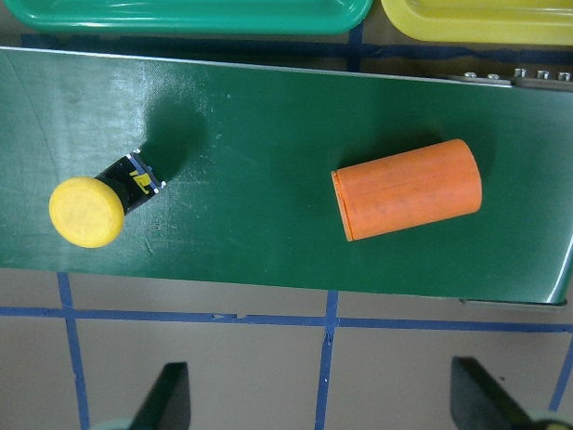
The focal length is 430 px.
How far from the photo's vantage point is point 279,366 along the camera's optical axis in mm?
426

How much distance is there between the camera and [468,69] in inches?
12.83

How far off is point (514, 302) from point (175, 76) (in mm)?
282

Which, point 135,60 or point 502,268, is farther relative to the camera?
point 502,268

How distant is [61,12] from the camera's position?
11.68 inches

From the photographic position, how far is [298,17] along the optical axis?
292 millimetres

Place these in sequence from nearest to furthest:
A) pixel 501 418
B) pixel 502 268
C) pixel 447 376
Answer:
pixel 501 418 → pixel 502 268 → pixel 447 376

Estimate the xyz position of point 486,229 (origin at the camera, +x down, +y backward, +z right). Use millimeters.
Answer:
(10, -298, 137)

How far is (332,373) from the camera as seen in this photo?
1.407 ft

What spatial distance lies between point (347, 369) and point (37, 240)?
29.8cm

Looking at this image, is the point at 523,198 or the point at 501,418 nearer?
the point at 501,418

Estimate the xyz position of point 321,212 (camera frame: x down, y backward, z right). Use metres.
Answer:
(-0.002, -0.294, 0.024)

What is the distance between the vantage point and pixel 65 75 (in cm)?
26.4

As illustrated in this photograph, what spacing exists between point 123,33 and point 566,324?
1.512 feet

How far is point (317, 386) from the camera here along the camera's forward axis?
435 millimetres

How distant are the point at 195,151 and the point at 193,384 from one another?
264 millimetres

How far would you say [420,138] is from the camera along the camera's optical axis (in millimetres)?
278

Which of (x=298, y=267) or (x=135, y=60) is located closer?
(x=135, y=60)

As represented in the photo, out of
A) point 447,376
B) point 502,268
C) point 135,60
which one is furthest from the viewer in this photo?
point 447,376

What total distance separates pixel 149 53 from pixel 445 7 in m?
0.219

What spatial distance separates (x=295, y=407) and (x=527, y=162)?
32.0cm

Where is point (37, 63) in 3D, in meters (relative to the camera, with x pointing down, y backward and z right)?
(-0.092, -0.261, -0.152)

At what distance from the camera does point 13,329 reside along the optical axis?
0.412 metres
